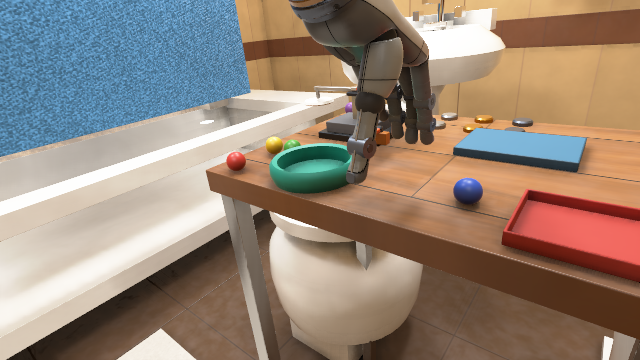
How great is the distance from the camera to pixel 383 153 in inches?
19.99

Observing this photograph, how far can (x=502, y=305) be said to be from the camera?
4.102 ft

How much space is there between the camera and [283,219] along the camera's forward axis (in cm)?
92.2

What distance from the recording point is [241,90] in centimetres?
174.6

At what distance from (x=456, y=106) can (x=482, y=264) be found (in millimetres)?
2037

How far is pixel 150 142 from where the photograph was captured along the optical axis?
2098 millimetres

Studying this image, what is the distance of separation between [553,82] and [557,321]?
1217 millimetres

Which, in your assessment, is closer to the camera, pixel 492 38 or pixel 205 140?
pixel 492 38

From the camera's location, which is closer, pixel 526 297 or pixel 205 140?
pixel 526 297

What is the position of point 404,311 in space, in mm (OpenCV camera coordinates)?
(246, 383, 1009)

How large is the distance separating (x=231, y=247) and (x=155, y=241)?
1.297ft

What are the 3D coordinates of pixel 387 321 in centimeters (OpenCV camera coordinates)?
(19.1, 39.9, 97.8)

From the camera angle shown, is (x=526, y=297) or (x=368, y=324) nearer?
(x=526, y=297)

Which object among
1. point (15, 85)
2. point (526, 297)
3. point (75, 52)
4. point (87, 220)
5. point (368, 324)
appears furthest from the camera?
point (87, 220)

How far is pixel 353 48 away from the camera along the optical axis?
287 millimetres

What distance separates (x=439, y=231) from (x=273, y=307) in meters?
1.166

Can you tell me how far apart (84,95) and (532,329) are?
68.18 inches

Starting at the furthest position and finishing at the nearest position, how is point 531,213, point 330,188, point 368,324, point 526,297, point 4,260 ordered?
point 4,260 > point 368,324 > point 330,188 > point 531,213 > point 526,297

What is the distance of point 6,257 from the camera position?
145.2cm

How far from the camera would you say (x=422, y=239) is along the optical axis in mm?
314

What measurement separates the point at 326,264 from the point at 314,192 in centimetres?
55.3

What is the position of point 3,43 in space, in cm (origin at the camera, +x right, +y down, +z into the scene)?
(-95.1, -41.0, 104.1)

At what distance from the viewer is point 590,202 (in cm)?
31.0
